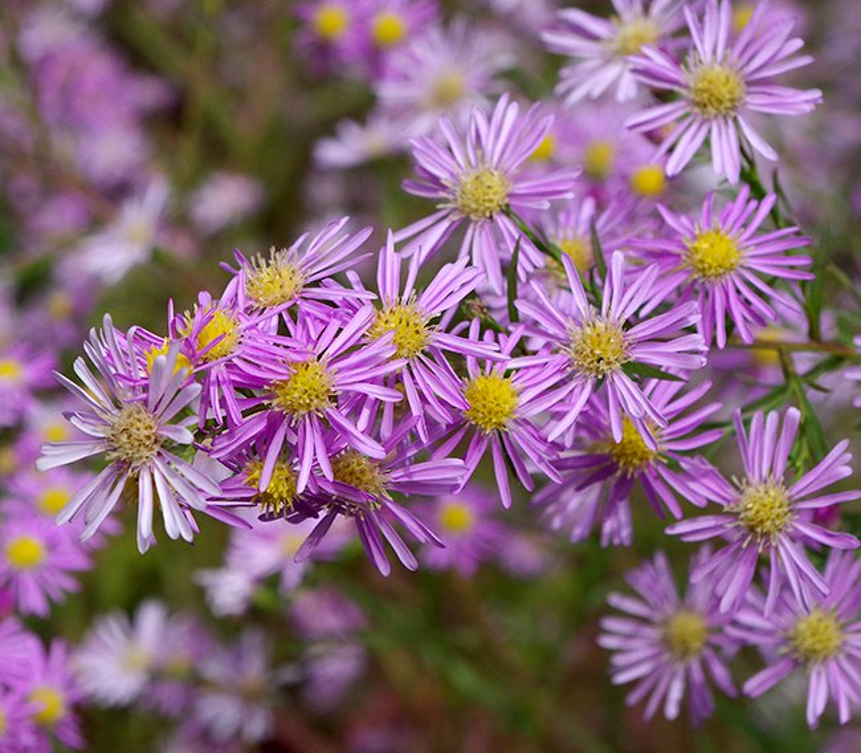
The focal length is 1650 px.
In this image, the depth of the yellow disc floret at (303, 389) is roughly 196 millimeters.
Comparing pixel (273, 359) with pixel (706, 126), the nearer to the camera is pixel (273, 359).
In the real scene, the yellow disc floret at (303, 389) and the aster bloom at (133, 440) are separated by 22 millimeters, point to point.
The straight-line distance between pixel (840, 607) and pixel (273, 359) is 89 millimeters.
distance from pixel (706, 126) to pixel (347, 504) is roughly 78 millimeters
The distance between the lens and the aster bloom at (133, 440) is 198 millimeters.
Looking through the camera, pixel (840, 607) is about 229 millimeters away.
